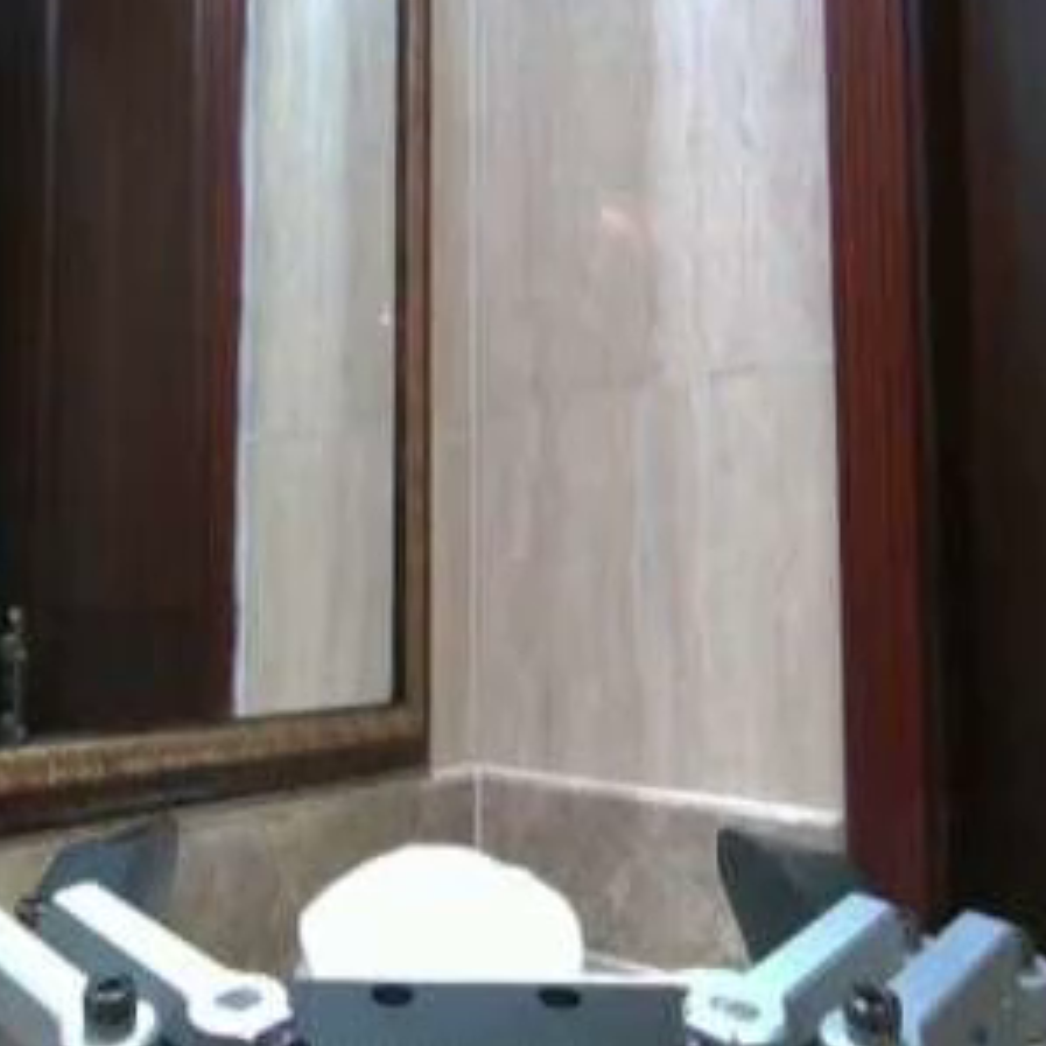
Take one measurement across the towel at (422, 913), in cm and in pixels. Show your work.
True span: about 21.4 cm
Edge pixels: (299, 913), (575, 913)
Span in the image = 575 - 299 = 276 px
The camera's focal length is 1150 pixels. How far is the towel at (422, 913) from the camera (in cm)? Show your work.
Distance from the camera = focal length * true span / span in the image = 1150 * 21.4 / 276 = 89.2 cm
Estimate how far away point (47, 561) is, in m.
1.739
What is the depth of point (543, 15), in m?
1.162
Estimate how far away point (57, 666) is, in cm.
170.8
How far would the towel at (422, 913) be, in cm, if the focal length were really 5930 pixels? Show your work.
Distance from the camera = focal length * true span / span in the image = 5930 * 21.4 / 276 = 459.8 cm
